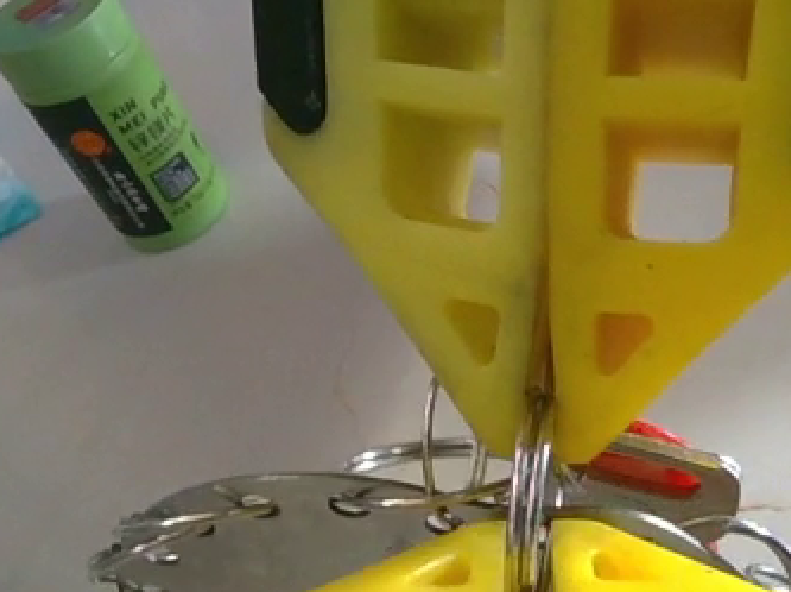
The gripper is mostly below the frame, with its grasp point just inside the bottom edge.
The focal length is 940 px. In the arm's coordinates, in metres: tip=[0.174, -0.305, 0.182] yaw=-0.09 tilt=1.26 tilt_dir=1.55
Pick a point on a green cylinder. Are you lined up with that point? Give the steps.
Green cylinder: at (65, 43)
Where the gripper would land if it went straight down: (532, 570)
Offset right in the picture: about -0.177 m
Offset up in the picture: about 0.236 m
Picture right, in the arm's axes = (cos(yaw), sin(yaw)) = (cos(-0.09), sin(-0.09)) = (0.996, -0.090)
Picture up, in the arm's axes = (-sin(yaw), cos(yaw)) = (0.090, 0.996)
Move = offset right * picture right + offset up * picture up = -0.177 * (0.996, -0.090) + 0.236 * (0.090, 0.996) = (-0.155, 0.251) m
New position = tip + move = (0.174, -0.305) + (-0.155, 0.251) = (0.019, -0.054) m
Distance to move = sqrt((-0.155)^2 + 0.251^2) = 0.295 m
Lined up (within 0.02 m)? 0.295 >= 0.02, so no
